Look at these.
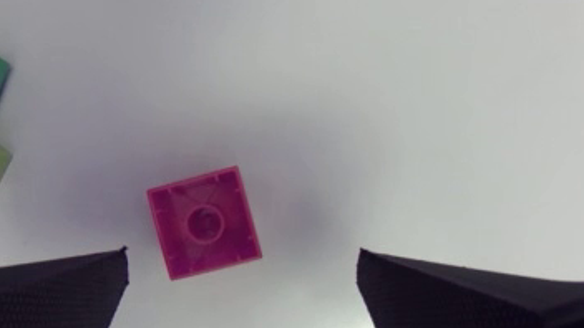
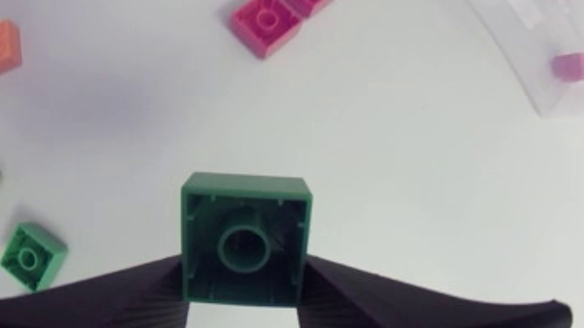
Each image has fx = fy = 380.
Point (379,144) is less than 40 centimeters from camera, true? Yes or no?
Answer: yes
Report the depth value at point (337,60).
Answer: 24.5 centimeters
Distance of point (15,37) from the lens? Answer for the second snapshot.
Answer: 20.0 centimeters
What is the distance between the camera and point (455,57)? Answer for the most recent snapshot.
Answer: 26.3 centimeters
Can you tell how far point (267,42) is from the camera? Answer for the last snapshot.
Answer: 22.5 centimeters
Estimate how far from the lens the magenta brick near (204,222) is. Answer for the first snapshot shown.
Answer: 12.3 centimeters
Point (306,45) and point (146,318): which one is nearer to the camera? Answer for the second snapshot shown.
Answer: point (146,318)
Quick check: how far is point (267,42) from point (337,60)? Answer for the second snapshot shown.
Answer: 5.0 centimeters
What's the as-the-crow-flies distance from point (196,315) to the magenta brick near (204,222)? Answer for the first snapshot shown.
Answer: 4.3 centimeters
